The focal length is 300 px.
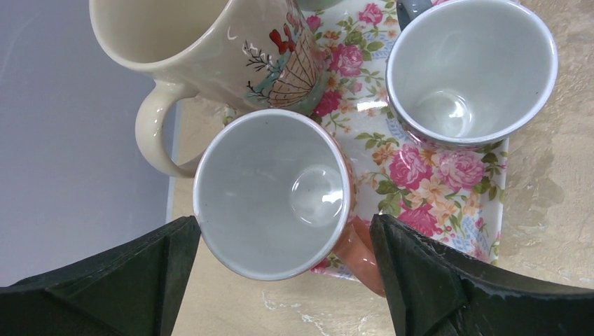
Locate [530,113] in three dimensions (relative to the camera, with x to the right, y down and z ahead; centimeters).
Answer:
(9.4, -2.3, 12.3)

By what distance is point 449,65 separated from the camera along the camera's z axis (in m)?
0.181

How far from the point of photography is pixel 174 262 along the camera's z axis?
0.120m

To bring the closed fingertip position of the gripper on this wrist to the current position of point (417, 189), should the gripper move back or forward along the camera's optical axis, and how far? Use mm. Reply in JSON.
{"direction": "forward", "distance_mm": 69}

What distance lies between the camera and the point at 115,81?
27.1cm

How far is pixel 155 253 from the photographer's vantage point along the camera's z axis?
10.5 centimetres

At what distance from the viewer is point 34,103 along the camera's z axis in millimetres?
216

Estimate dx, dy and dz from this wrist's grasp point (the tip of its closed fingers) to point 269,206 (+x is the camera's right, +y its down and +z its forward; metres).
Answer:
(-0.012, -0.003, 0.038)

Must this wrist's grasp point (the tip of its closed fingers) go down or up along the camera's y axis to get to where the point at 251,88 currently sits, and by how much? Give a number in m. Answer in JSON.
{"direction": "up", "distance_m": 0.071}

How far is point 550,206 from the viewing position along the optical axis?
7.57 inches

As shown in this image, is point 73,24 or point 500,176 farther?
point 73,24

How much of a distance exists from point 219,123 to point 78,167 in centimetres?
12.0

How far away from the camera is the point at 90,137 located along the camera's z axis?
0.826 ft

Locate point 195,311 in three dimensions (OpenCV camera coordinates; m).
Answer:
(-0.097, 0.128, 0.272)

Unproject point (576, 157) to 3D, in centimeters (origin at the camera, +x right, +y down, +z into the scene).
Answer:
(17.6, -0.8, 19.0)

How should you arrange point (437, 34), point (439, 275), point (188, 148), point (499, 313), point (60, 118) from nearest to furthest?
point (499, 313) < point (439, 275) < point (437, 34) < point (60, 118) < point (188, 148)

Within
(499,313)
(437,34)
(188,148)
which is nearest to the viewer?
(499,313)

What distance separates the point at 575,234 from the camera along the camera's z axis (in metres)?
0.187

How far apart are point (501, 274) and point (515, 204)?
15.4cm

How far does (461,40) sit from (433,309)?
133 millimetres

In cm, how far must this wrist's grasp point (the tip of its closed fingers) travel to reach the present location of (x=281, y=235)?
3.1

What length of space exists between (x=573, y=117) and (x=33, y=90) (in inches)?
14.61

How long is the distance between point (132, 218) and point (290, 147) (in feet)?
0.673

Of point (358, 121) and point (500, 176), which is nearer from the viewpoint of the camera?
point (500, 176)

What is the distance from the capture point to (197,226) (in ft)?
0.472

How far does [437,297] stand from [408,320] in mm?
28

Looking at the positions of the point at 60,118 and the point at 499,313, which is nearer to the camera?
the point at 499,313
